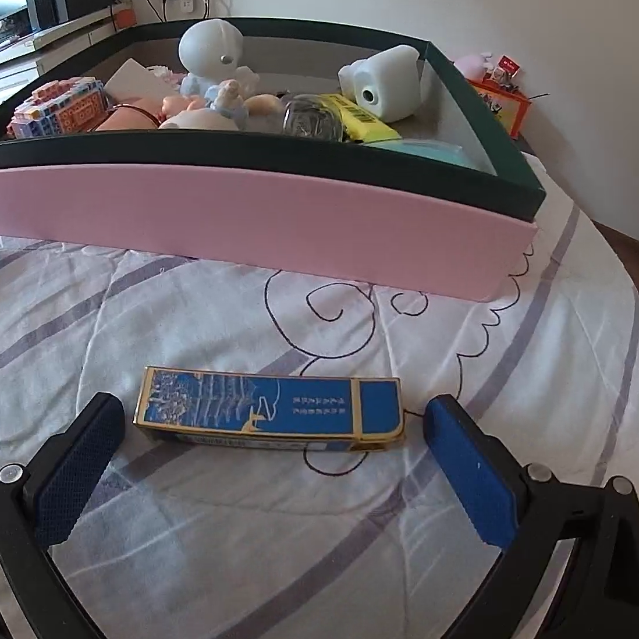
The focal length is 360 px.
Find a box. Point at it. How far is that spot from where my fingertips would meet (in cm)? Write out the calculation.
Where the fingertips would meet: pixel (274, 395), depth ≈ 12.9 cm
Box: pixel (185, 405), depth ≈ 9.9 cm
Ahead = object depth - fingertip depth = 9.9 - 12.9 = -3.0 cm
Right of the fingertips ≈ -2.6 cm
Down from the fingertips ≈ -0.5 cm
Distance = sqrt(ahead^2 + right^2 + down^2) = sqrt((-3.0)^2 + (-2.6)^2 + (-0.5)^2) = 4.0 cm
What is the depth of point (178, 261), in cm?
14.8
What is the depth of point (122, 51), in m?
0.25
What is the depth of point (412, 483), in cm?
9.4
